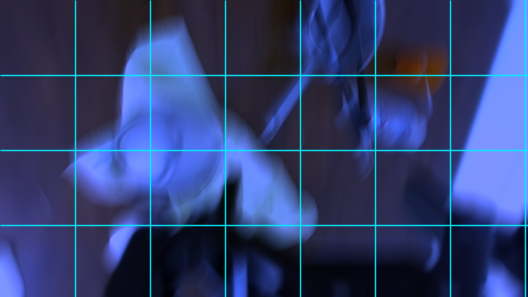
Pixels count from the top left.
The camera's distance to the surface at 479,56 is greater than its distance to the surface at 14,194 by 299 mm.
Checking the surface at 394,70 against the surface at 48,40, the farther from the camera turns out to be the surface at 394,70.
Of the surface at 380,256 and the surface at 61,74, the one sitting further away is the surface at 61,74.
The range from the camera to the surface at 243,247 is 90 mm.
